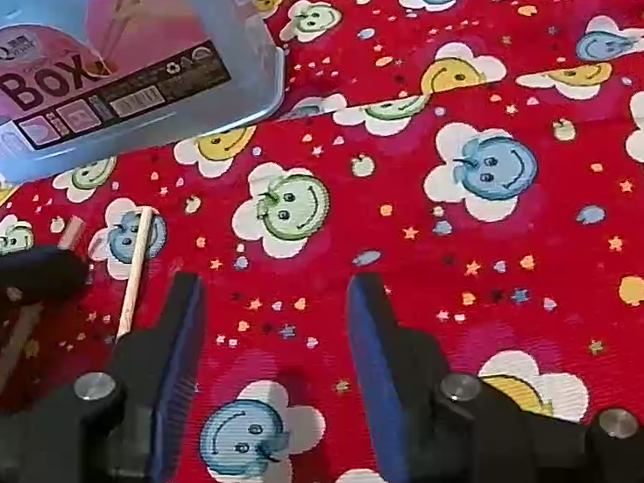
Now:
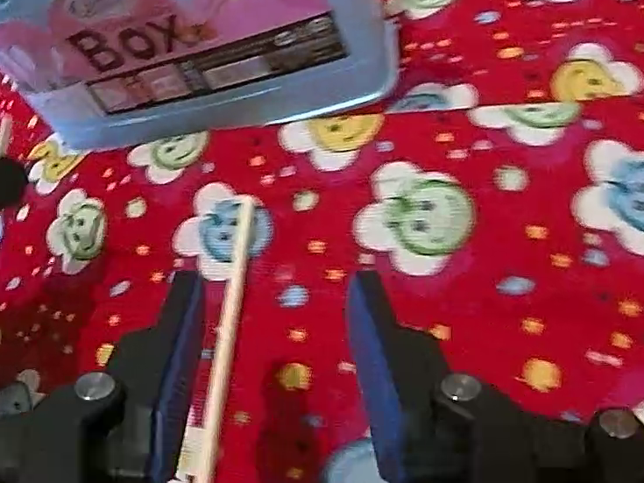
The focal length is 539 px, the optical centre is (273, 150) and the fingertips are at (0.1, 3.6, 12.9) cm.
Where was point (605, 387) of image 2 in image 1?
[452, 342]
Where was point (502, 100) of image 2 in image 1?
[367, 101]
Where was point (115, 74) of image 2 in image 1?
[37, 111]
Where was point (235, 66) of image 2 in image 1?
[134, 96]
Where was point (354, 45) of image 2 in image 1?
[235, 69]
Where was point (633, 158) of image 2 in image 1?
[480, 136]
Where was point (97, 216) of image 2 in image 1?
[27, 235]
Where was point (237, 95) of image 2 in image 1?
[141, 122]
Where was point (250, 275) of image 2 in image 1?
[146, 272]
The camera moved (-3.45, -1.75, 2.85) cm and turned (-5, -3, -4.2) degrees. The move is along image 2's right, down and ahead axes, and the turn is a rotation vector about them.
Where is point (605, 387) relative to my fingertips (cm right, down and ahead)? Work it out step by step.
In image 1: (452, 342)
Lens distortion: too large to triangulate
Depth ≈ 11.4 cm
Right of the camera ≈ 8.9 cm
Down from the camera ≈ 6.3 cm
From the fingertips = (right, down, depth) − fingertips = (8.9, 6.3, 11.4) − (0.1, 3.6, 12.9) = (8.8, 2.7, -1.5) cm
Would the fingertips close on that exact spot? no
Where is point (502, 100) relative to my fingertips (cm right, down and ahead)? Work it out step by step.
In image 1: (367, 101)
Lens distortion: too large to triangulate
Depth ≈ 20.1 cm
Right of the camera ≈ 9.2 cm
Down from the camera ≈ -2.0 cm
From the fingertips = (right, down, depth) − fingertips = (9.2, -2.0, 20.1) − (0.1, 3.6, 12.9) = (9.1, -5.6, 7.2) cm
Would the fingertips close on that exact spot? no
